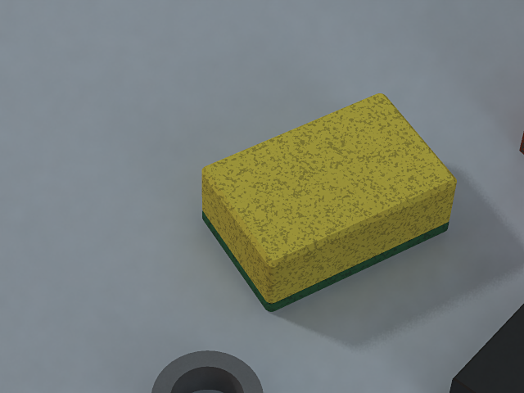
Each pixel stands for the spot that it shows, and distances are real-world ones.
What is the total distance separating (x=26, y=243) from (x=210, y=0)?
0.189 m

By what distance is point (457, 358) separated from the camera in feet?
2.255

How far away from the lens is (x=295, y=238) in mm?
680

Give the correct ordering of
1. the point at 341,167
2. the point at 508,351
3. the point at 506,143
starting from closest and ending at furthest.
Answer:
the point at 508,351, the point at 341,167, the point at 506,143

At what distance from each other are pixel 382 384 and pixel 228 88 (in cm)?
19.3

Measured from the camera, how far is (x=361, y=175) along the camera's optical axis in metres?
0.704

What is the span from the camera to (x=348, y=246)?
694 millimetres

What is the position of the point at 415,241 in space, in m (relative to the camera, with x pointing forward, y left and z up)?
(0.723, -0.073, -0.021)

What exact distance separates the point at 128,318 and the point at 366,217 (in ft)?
0.391

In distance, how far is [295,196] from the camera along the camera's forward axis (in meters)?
0.695

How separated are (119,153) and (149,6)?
0.351 ft

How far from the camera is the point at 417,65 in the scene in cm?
80.3

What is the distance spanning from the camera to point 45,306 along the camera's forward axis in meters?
0.700

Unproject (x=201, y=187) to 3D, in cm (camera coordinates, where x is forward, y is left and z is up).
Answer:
(74.7, 3.0, 0.5)

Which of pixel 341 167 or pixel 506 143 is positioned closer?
pixel 341 167

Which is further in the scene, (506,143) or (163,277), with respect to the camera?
(506,143)

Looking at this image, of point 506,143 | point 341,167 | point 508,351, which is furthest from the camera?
point 506,143

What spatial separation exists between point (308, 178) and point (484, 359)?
4.72 inches

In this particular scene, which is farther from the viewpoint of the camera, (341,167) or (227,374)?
(341,167)

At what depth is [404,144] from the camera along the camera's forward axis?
0.717 meters

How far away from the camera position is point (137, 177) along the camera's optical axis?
750mm

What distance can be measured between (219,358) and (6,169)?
164mm

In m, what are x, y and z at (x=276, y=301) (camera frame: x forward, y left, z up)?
(0.695, -0.007, -0.048)
